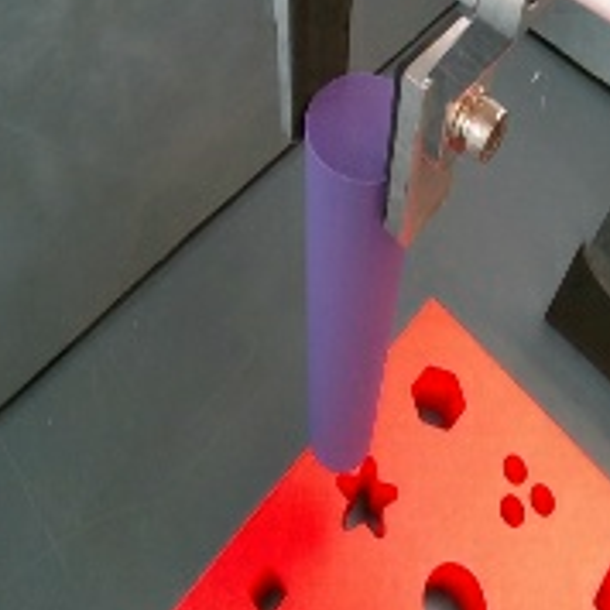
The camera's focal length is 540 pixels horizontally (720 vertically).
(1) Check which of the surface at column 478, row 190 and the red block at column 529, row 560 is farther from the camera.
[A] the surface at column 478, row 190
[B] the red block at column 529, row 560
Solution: [A] the surface at column 478, row 190
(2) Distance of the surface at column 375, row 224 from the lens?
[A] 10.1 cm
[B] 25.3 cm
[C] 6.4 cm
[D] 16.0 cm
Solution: [D] 16.0 cm
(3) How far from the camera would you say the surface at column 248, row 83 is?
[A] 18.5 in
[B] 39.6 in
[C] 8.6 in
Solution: [A] 18.5 in
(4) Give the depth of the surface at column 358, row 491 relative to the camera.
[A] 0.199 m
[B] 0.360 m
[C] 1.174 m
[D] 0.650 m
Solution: [B] 0.360 m
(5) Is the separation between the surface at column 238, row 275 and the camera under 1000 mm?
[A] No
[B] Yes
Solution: [B] Yes
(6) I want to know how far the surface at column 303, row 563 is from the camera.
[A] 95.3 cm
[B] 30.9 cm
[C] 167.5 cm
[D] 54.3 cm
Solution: [B] 30.9 cm
